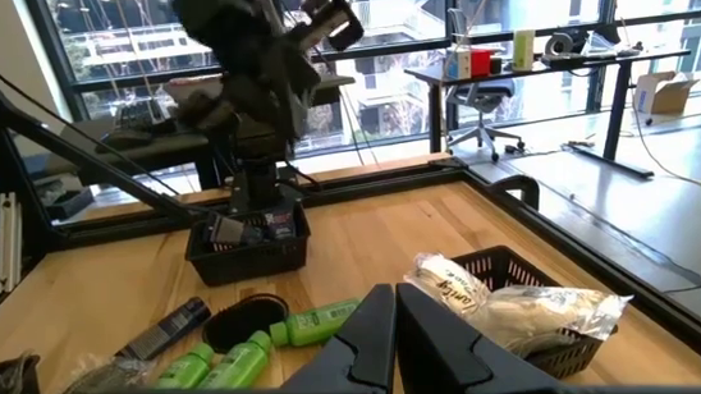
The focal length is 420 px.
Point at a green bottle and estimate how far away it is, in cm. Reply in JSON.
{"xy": [242, 365], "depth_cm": 36.9}
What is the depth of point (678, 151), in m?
3.059
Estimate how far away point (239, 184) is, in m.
0.780
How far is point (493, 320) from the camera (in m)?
0.330
